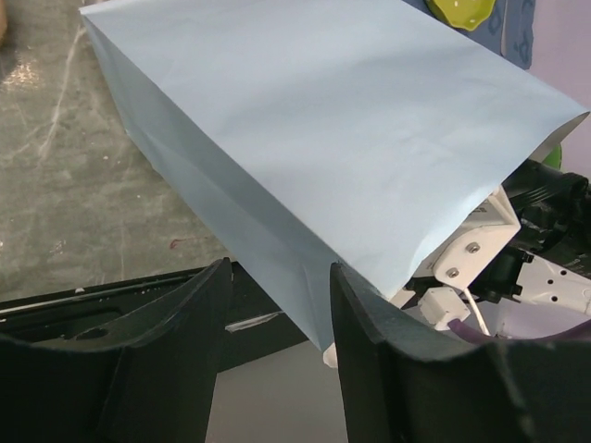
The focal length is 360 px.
1. At what distance from the camera does the spot at (493,18) appear (centimeters)? Number only.
61.1
2. So which is further, the spot at (120,214) or the spot at (416,41)?
spot at (120,214)
3. What's the distance to the spot at (515,290) from the camera position (centimeters)? Number only.
49.6
4. In this picture, how far from the camera is the spot at (498,239) (centimeters)? Number only.
17.3
5. Which object lies further away from the lens, the spot at (243,382) or the spot at (182,424)?
spot at (243,382)
6. What's the distance between the spot at (243,382) and the spot at (515,290) (centimeters)? Number only.
38.6
7. Distance from the spot at (120,214) to the spot at (498,239) (centimeters)? Number only.
30.9
